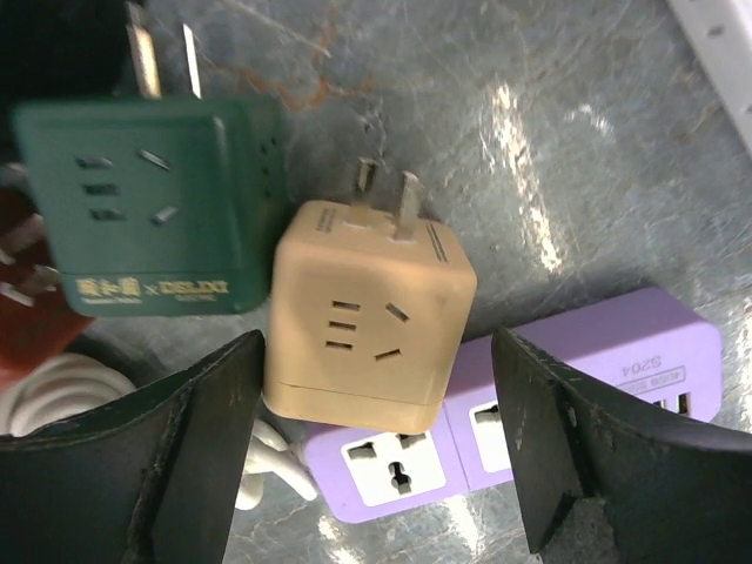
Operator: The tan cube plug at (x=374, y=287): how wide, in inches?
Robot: About 2.2 in, judging by the image.
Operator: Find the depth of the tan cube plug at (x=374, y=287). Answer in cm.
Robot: The depth is 12.5 cm.
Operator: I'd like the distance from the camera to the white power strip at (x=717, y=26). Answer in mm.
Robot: Its depth is about 134 mm.
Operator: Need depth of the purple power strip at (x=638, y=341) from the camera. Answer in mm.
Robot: The depth is 162 mm.
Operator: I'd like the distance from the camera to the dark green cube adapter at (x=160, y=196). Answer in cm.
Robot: 11.3 cm from the camera.
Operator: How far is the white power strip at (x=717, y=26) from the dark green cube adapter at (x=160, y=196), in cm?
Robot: 16.3 cm or so.
